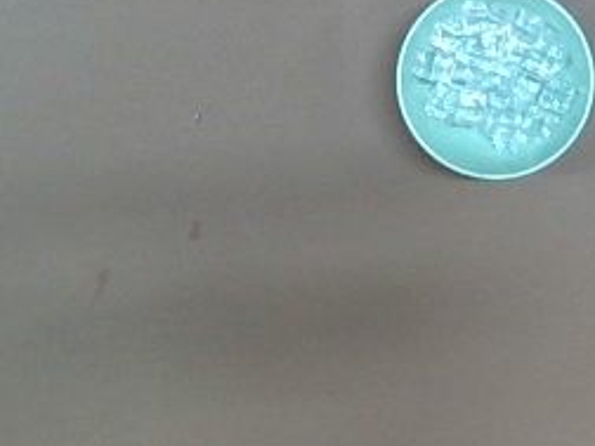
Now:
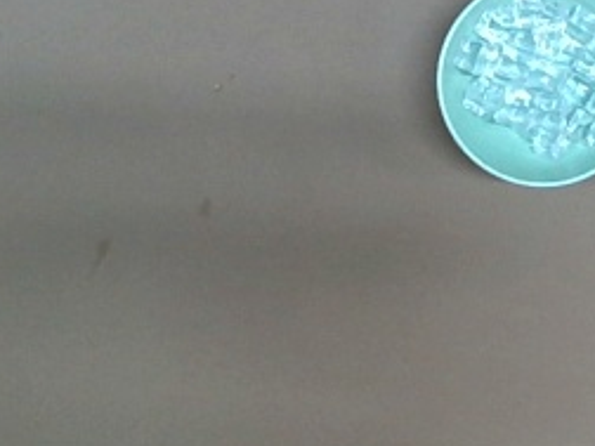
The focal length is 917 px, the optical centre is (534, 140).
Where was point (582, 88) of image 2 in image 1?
[533, 85]
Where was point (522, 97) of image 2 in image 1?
[479, 98]
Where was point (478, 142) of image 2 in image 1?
[441, 144]
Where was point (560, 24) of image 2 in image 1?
[507, 28]
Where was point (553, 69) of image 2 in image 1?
[504, 70]
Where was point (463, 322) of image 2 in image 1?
[446, 316]
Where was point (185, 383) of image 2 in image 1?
[190, 399]
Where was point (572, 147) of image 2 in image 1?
[530, 141]
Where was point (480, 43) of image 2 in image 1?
[434, 52]
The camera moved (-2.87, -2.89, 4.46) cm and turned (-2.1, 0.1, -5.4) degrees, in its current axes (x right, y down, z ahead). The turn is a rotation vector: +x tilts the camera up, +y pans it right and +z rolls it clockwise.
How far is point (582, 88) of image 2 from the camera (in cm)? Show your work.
In image 1: (533, 85)
Lens distortion: small
Corrected for the turn = (533, 85) rotated by (2.1, -0.1, 5.4) degrees = (538, 51)
Disparity in x = 538 - 582 = -44 px
Pixels from centre = 538 - 534 = 4 px
Depth = (focal length · move right - pixels from centre · move ahead) / disparity = (917 · (-2.87) - 4 · 4.46) / (-44) = (-2631.79 - 17.84) / (-44) = -2649.63 / (-44) = 60.2 cm
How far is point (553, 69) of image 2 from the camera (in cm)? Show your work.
In image 1: (504, 70)
Lens distortion: small
Corrected for the turn = (504, 70) rotated by (2.1, -0.1, 5.4) degrees = (511, 34)
Disparity in x = 511 - 553 = -42 px
Pixels from centre = 511 - 534 = -23 px
Depth = (focal length · move right - pixels from centre · move ahead) / disparity = (917 · (-2.87) - (-23) · 4.46) / (-42) = (-2631.79 - (-102.58)) / (-42) = -2529.21 / (-42) = 60.2 cm
